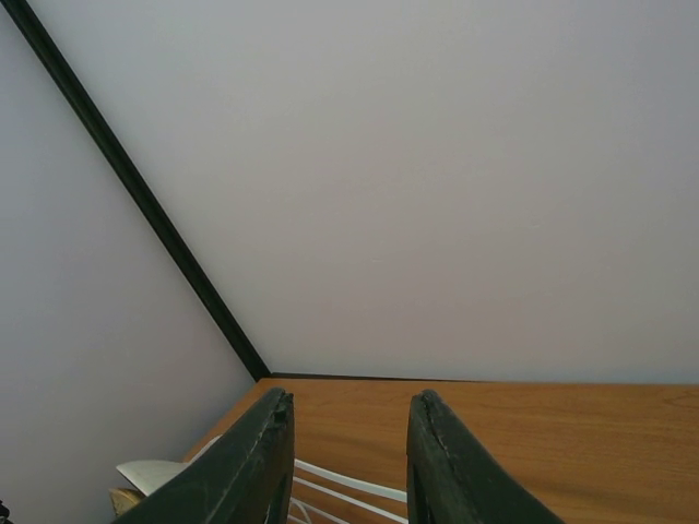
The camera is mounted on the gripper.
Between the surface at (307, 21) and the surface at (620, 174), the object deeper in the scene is the surface at (307, 21).
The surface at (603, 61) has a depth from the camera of 31.9 centimetres.
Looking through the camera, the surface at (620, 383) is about 44.0 centimetres away.
